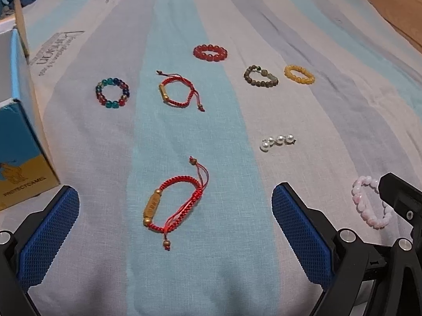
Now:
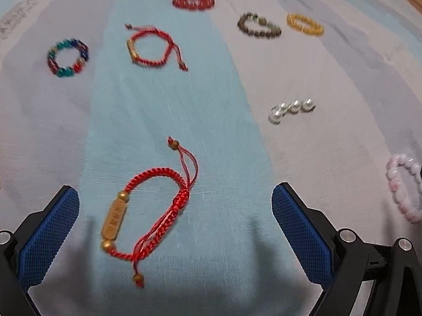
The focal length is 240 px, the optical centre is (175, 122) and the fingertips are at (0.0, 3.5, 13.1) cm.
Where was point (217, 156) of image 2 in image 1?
[224, 171]
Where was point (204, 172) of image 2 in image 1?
[215, 180]
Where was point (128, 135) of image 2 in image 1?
[161, 153]
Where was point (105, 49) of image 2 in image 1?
[142, 89]
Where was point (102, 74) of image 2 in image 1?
[141, 109]
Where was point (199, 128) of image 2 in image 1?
[212, 152]
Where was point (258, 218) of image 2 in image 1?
[252, 211]
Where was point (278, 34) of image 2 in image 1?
[275, 83]
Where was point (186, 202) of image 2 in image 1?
[200, 198]
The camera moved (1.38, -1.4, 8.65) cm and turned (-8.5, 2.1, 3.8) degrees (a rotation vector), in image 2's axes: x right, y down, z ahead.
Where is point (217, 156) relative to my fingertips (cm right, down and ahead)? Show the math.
Same point in image 1: (224, 171)
Lens distortion: small
With the camera's turn undone = (224, 171) rotated by (8.5, -2.1, -3.8) degrees = (216, 132)
Parallax in y = 132 - 156 = -24 px
Pixels from centre = 132 - 122 = 10 px
Depth = (focal length × move down - pixels from centre × move ahead) / parallax = (240 × (-1.4) - 10 × 8.65) / (-24) = (-336 - 86.5) / (-24) = -422.5 / (-24) = 17.6 cm
Right of the camera = (x - centre x) × depth / focal length = (217 - 175) × 17.6 / 240 = 3.1 cm
Down from the camera = (y - centre y) × depth / focal length = (156 - 122) × 17.6 / 240 = 2.5 cm
From the fingertips = (right, down, depth) - fingertips = (3.1, 2.5, 17.6) - (0.0, 3.5, 13.1) = (3.1, -1.0, 4.5) cm
Between the fingers? no
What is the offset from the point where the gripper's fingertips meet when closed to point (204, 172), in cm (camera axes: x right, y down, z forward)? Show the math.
Same point in image 1: (215, 180)
Lens distortion: small
With the camera's turn undone = (215, 180) rotated by (8.5, -2.1, -3.8) degrees = (208, 141)
Parallax in y = 141 - 172 = -31 px
Pixels from centre = 141 - 122 = 19 px
Depth = (focal length × move down - pixels from centre × move ahead) / parallax = (240 × (-1.4) - 19 × 8.65) / (-31) = (-336 - 164.35) / (-31) = -500.35 / (-31) = 16.1 cm
Right of the camera = (x - centre x) × depth / focal length = (204 - 175) × 16.1 / 240 = 1.9 cm
Down from the camera = (y - centre y) × depth / focal length = (172 - 122) × 16.1 / 240 = 3.4 cm
From the fingertips = (right, down, depth) - fingertips = (1.9, 3.4, 16.1) - (0.0, 3.5, 13.1) = (1.9, -0.1, 3.0) cm
Between the fingers? no
